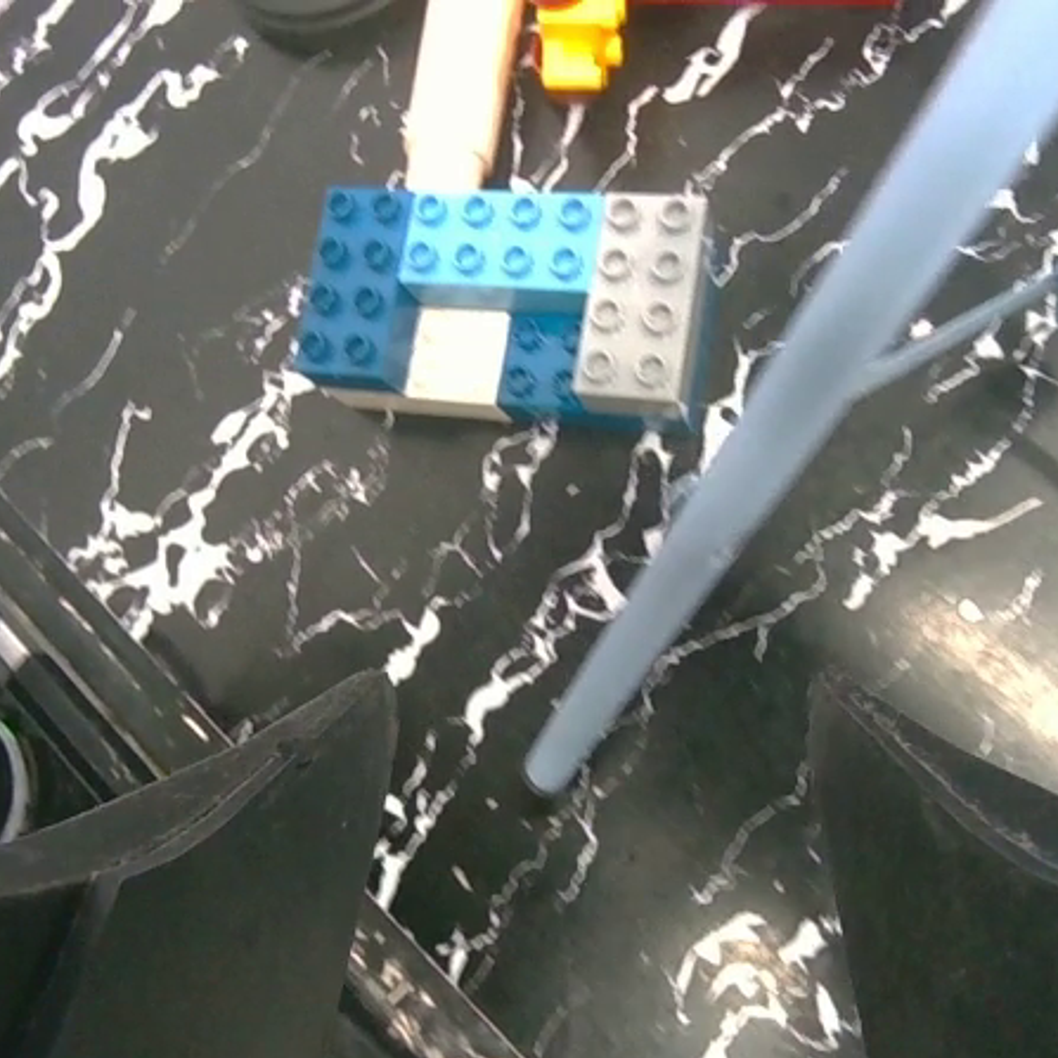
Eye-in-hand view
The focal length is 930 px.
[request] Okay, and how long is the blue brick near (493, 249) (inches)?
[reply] 2.4 in
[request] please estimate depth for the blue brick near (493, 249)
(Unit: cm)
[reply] 28.9 cm
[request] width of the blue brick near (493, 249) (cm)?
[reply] 3.6 cm
